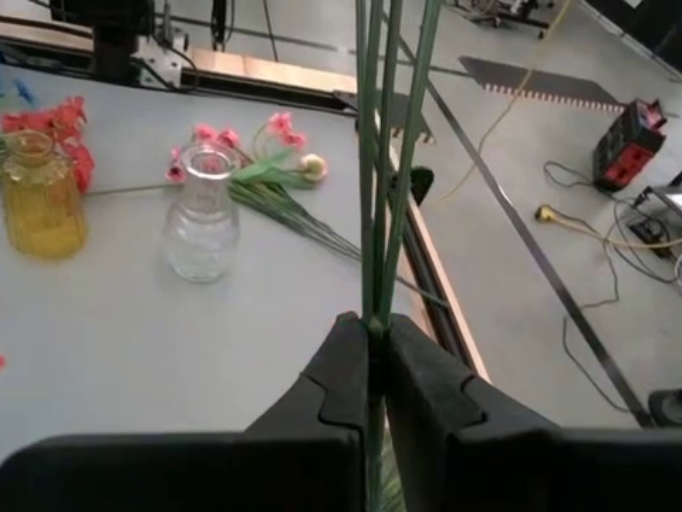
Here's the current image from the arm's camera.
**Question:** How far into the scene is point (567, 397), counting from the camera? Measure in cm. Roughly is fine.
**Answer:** About 163 centimetres from the camera.

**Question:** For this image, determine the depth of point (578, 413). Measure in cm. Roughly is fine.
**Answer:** I'd estimate 160 centimetres.

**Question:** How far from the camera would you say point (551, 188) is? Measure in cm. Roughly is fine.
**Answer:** 261 centimetres or so.

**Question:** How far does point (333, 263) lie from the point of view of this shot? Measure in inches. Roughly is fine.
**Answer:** 21 inches or so.

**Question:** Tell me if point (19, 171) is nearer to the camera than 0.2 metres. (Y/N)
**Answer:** N.

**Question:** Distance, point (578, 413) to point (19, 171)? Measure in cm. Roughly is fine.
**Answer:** About 175 centimetres, straight-line.

